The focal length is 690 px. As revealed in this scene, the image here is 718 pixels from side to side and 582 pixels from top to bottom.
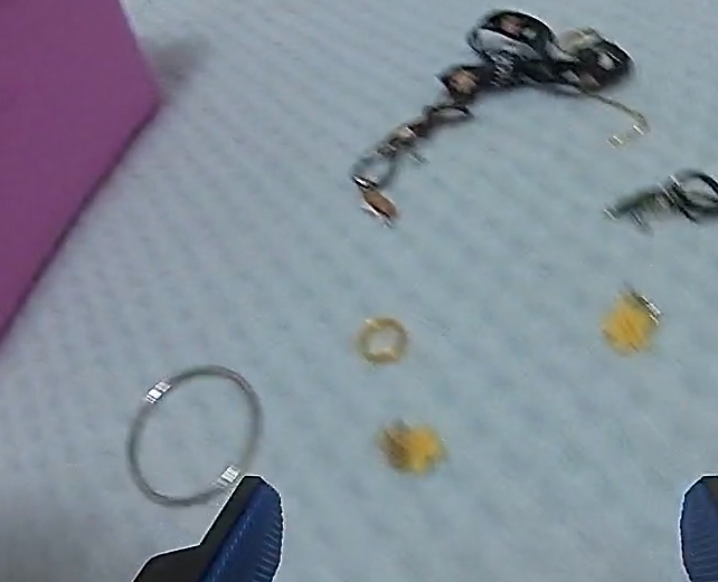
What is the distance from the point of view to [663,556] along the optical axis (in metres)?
0.212

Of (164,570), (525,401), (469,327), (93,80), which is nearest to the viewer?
(164,570)

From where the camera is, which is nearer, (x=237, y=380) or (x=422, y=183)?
(x=237, y=380)

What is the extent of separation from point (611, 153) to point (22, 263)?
0.373 meters

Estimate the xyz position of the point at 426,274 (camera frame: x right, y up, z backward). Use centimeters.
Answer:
(3.2, 0.8, -32.9)

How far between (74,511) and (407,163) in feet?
0.846

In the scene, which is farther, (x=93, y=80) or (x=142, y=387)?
(x=93, y=80)

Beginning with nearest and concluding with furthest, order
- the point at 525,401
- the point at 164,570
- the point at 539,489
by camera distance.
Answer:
the point at 164,570, the point at 539,489, the point at 525,401

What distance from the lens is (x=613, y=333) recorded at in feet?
0.884

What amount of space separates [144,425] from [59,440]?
0.190ft

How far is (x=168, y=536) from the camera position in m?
0.284

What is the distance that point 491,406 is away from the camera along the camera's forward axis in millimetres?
273

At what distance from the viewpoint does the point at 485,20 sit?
42.3 centimetres

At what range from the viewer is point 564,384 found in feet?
0.880

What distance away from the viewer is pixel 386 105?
42.8 centimetres

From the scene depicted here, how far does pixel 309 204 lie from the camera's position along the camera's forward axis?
1.275 feet

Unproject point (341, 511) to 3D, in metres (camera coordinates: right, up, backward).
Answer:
(-0.009, -0.088, -0.266)

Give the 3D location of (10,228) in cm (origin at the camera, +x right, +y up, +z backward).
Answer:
(-23.1, 4.3, -41.0)

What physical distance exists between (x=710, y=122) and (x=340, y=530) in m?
0.285

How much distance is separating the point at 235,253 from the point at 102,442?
12.7 cm

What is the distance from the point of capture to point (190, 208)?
42.5 centimetres

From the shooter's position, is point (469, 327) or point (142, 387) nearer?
point (469, 327)

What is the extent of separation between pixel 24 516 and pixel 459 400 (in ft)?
0.769
